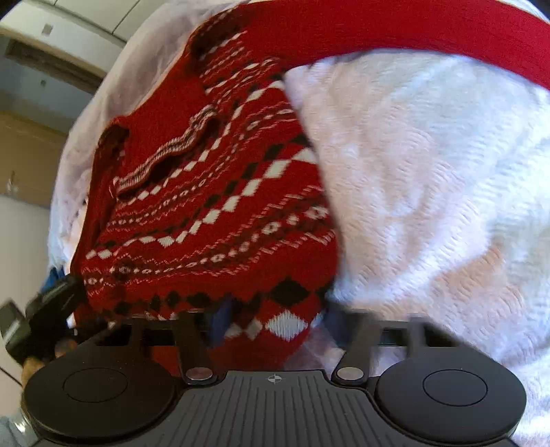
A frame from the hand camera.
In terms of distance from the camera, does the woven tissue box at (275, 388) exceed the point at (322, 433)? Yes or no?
There isn't a woven tissue box in this view.

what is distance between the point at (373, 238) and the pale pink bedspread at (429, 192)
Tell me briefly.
Estimated: 51 mm.

